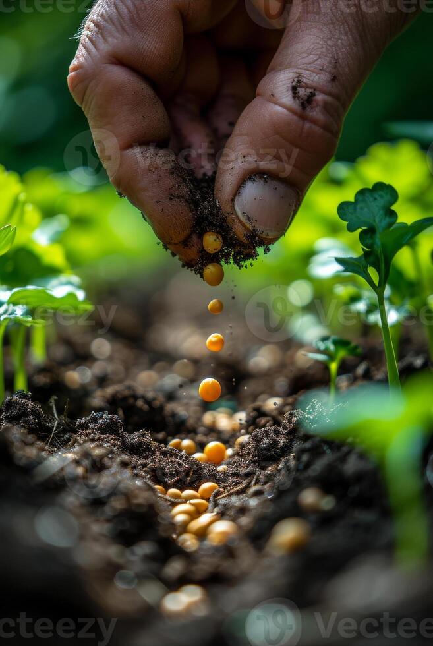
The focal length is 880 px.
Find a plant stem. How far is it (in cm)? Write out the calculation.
Location: (387, 343)
Endpoints: (379, 287), (395, 387)
Apparent size = √((395 − 379)² + (387 − 287)²) = 101 px
True size ≈ 2.5 cm
Distance from the camera = focal length × true size ÷ apparent size = 880 × 2.5 ÷ 101 = 21.8 cm
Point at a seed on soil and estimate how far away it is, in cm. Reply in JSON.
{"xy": [289, 535], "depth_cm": 17.5}
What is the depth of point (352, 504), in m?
0.18
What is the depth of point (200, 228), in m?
0.24
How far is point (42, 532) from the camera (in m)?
0.17
